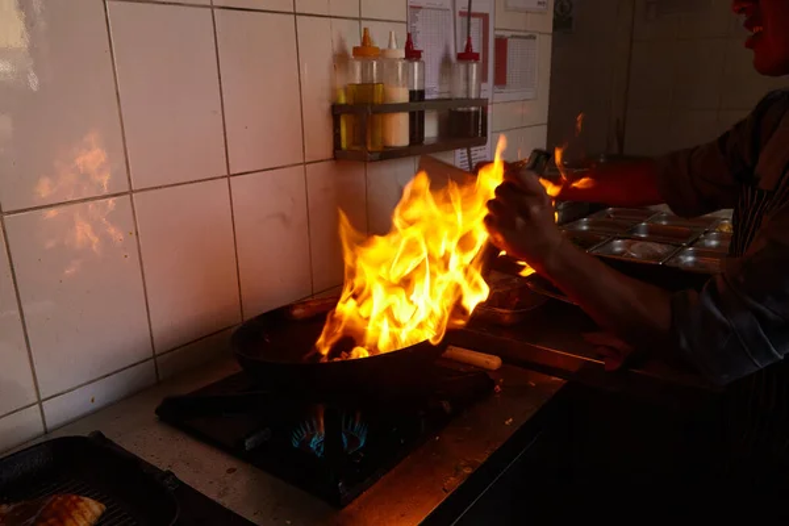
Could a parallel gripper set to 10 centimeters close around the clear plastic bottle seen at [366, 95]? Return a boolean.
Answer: True
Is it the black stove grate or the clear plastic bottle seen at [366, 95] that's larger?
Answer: The black stove grate.
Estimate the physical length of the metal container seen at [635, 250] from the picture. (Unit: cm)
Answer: Roughly 19 centimeters.
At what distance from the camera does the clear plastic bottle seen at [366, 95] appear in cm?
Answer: Roughly 167 centimeters.
